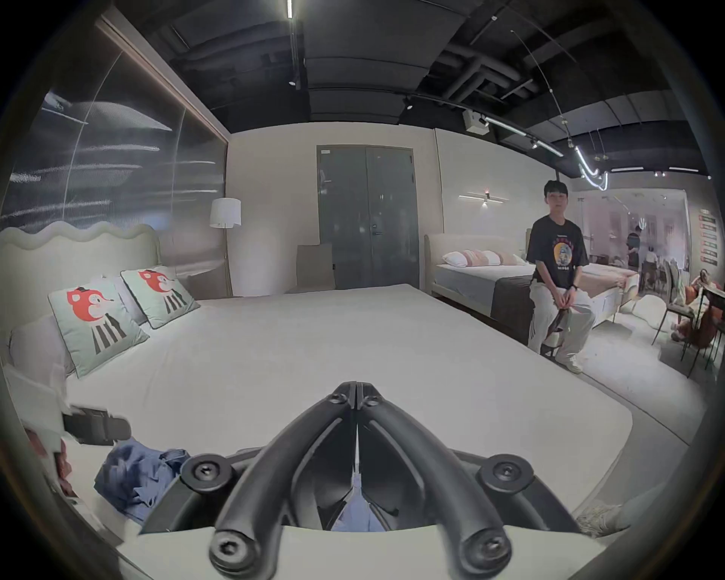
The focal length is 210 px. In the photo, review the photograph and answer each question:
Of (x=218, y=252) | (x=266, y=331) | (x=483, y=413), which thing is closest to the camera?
(x=483, y=413)

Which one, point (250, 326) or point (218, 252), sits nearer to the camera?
point (250, 326)

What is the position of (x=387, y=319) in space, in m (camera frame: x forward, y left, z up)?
(0.845, -0.098, -0.112)

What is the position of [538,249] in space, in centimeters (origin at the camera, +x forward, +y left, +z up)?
(117.4, -124.7, 29.4)

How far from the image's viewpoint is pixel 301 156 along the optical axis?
261.5cm

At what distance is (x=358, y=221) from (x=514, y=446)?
2.999 m

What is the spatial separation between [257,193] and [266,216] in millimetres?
378

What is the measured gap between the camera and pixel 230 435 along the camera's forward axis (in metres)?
0.271

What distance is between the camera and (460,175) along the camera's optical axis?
2993 mm

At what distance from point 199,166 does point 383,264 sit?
2828 millimetres

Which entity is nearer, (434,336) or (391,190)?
(434,336)

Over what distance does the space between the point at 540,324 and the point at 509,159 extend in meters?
3.858

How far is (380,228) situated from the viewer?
300.7cm

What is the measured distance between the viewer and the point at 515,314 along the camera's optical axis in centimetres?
142.7

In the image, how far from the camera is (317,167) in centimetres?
268.7

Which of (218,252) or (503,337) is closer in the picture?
(503,337)

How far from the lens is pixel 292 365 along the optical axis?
52.3 centimetres

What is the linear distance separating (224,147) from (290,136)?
103.1 cm

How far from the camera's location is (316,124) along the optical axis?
8.298ft

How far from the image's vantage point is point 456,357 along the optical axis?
525 millimetres

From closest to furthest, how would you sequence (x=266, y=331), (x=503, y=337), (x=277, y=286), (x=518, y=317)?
(x=503, y=337) → (x=266, y=331) → (x=518, y=317) → (x=277, y=286)

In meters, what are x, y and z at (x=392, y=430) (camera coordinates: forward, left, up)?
(0.070, -0.011, -0.053)

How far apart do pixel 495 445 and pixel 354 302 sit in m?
0.940
